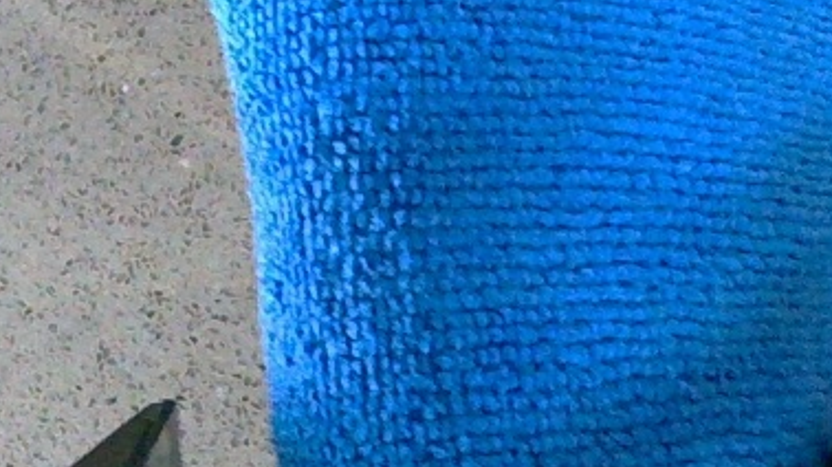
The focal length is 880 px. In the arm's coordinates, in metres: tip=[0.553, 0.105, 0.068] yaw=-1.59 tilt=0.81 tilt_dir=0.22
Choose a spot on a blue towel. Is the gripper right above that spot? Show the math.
Blue towel: at (555, 1)
Going straight down, the gripper lands at: (492, 440)
Error right in the image ≈ 0.009 m
Error up in the image ≈ 0.044 m
Image right, in the arm's axes = (cos(yaw), sin(yaw)) = (cos(-1.59), sin(-1.59)) = (-0.019, -1.000)
Image up, in the arm's axes = (-sin(yaw), cos(yaw)) = (1.000, -0.019)
Move = error right × image right + error up × image up = 0.009 × (-0.019, -1.000) + 0.044 × (1.000, -0.019) = (0.044, -0.010) m
Goal = tip + move = (0.553, 0.105) + (0.044, -0.010) = (0.597, 0.095) m
Length of the move = √(0.044² + (-0.010)²) = 0.045 m
Lined up (within 0.02 m)? 0.045 ≥ 0.02, so no
